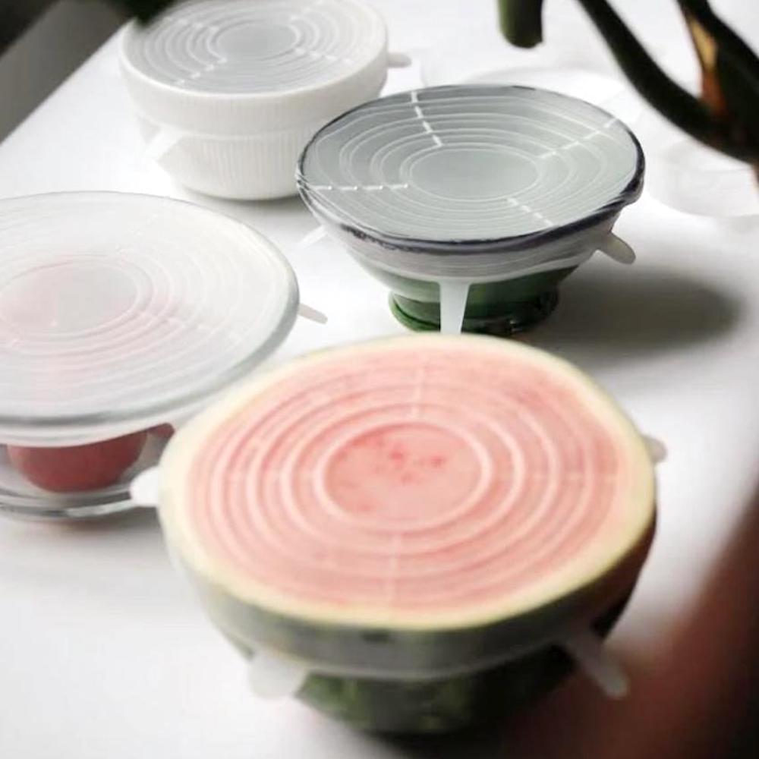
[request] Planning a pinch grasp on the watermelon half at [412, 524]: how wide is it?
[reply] 0.175 metres
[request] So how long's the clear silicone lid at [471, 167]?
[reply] 0.167 metres
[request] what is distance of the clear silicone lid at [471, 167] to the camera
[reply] 0.948 metres
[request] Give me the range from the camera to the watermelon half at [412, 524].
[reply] 0.692 metres
